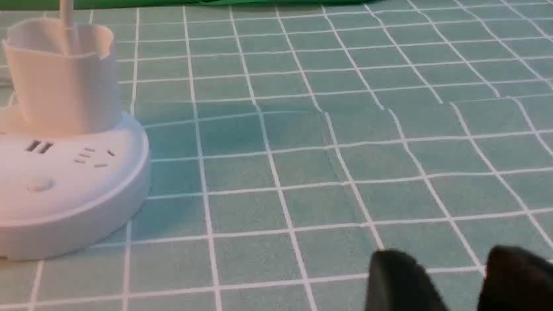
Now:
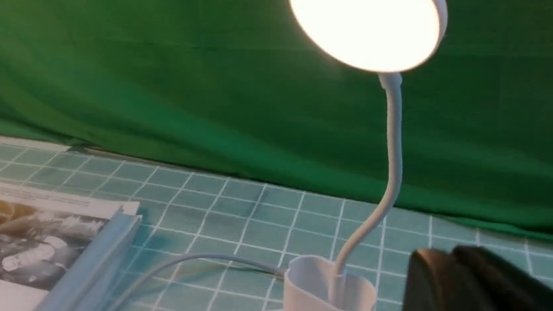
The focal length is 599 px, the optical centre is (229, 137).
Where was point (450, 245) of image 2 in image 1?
[205, 26]
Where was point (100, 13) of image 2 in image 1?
out of view
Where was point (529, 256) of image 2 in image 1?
[281, 20]
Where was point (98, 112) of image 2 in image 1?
out of view
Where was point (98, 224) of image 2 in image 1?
out of view
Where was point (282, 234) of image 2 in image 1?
hidden
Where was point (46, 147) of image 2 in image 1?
out of view
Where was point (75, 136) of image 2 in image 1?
out of view
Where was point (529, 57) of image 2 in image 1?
out of view
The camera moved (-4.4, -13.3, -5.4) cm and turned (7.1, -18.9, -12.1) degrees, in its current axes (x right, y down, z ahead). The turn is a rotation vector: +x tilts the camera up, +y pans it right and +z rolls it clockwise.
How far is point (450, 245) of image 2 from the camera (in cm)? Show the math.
Match in image 1: (205, 26)
Lens distortion: small
Without the rotation = (205, 26) rotated by (-7.1, 18.9, 12.1) degrees = (422, 117)
Disparity in y = 117 - 245 = -128 px
Pixels from centre = 117 - 137 = -20 px
Depth = (focal length · move down - pixels from centre · move ahead) / disparity = (599 · (-13.3) - (-20) · (-5.4)) / (-128) = (-7966.7 - 108) / (-128) = -8074.7 / (-128) = 63.1 cm
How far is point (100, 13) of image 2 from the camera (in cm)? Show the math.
Match in image 1: out of view, so can't triangulate
Depth ≈ 74.2 cm
